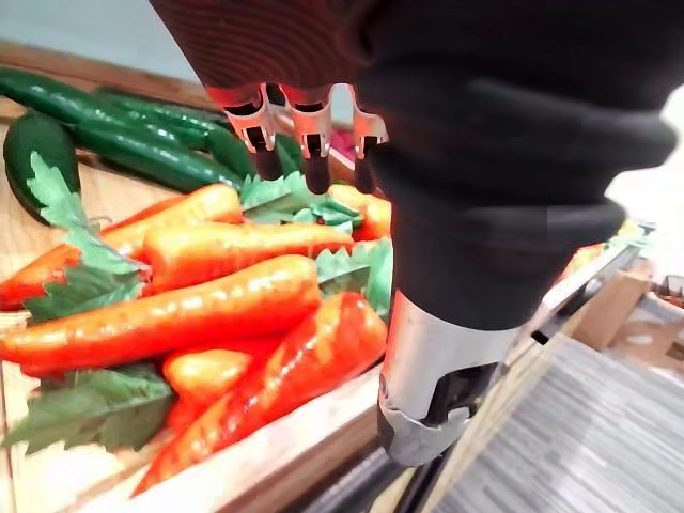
proximity winner pixel 70,434 vs pixel 431,351: Pixel 431,351.
depth gap pixel 421,416 vs pixel 395,193: 2cm.
deeper of pixel 478,385 and pixel 637,149: Pixel 478,385.
distance from pixel 431,351 to pixel 395,193: 3cm.
pixel 500,346 distance from lens: 6cm.
